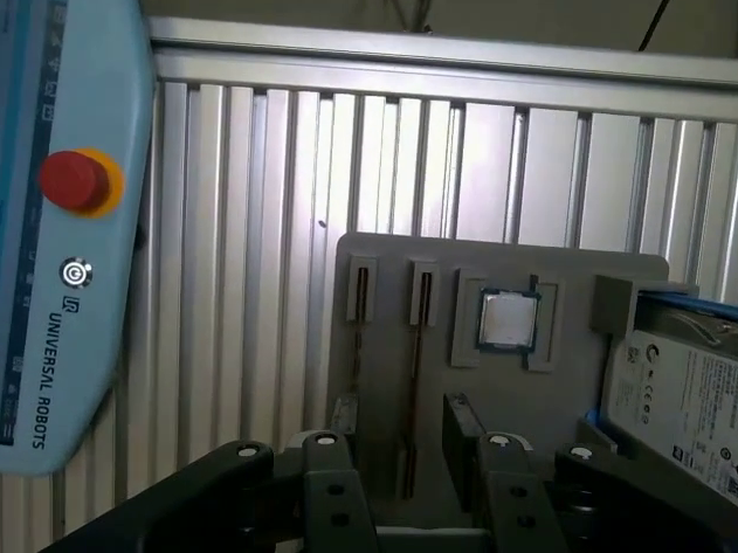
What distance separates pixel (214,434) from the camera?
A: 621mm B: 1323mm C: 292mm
C
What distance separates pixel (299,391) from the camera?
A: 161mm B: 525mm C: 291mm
C
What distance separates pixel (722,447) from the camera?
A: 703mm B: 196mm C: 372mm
B
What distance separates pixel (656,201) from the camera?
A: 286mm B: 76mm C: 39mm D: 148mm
A
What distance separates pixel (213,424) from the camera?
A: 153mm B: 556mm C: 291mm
C
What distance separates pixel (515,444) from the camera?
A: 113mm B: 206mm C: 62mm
A
